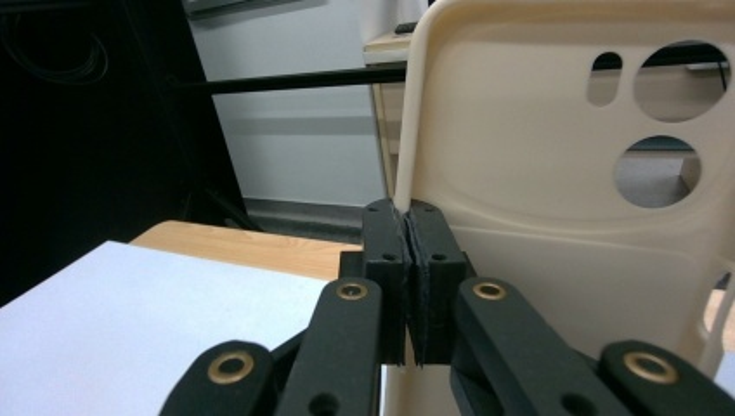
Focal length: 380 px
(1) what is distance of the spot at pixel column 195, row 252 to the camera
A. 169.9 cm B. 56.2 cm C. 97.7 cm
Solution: B
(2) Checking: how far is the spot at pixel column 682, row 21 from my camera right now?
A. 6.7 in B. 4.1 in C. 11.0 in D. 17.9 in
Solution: B
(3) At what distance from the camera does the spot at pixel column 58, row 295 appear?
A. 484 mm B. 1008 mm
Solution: A
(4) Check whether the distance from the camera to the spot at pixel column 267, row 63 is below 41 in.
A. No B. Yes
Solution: A
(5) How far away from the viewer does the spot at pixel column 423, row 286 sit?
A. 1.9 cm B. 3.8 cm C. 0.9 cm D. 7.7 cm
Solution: D
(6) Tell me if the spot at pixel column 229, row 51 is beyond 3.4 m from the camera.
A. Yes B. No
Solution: B
